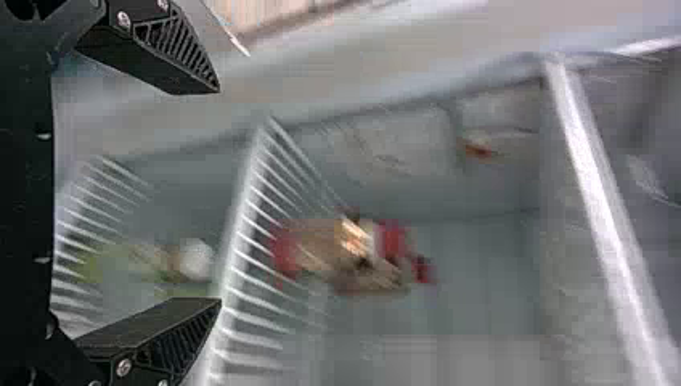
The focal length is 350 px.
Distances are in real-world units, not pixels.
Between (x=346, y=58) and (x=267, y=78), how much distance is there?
8.4 cm

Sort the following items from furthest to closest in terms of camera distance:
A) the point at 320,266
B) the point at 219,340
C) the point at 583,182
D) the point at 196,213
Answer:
the point at 196,213
the point at 320,266
the point at 219,340
the point at 583,182

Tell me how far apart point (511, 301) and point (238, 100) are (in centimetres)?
46.9

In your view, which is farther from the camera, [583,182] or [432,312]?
[432,312]

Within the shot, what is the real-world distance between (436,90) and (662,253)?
0.402m

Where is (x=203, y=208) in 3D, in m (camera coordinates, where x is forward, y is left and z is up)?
(0.635, 0.260, -0.031)

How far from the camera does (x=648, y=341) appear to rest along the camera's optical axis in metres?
0.178

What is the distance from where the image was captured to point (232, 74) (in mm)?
351

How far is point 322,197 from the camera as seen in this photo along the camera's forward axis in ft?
1.631

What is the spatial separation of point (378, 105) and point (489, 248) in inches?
13.08

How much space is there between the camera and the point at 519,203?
0.531 metres

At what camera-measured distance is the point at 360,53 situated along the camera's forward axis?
1.031ft

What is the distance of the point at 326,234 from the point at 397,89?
15.8 cm

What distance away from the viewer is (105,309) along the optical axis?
1.391 feet

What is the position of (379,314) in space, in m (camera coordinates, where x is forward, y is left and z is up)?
(0.580, -0.056, -0.205)

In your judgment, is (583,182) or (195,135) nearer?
(583,182)

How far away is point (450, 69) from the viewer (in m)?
0.319

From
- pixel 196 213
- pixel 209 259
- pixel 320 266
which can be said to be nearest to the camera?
pixel 320 266

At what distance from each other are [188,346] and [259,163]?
23.6 centimetres

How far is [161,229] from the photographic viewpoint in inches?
23.98

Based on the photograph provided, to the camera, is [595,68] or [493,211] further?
[493,211]

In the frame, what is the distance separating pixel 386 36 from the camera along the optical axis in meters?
0.297

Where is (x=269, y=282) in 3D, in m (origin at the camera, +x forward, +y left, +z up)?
(0.369, 0.081, -0.096)
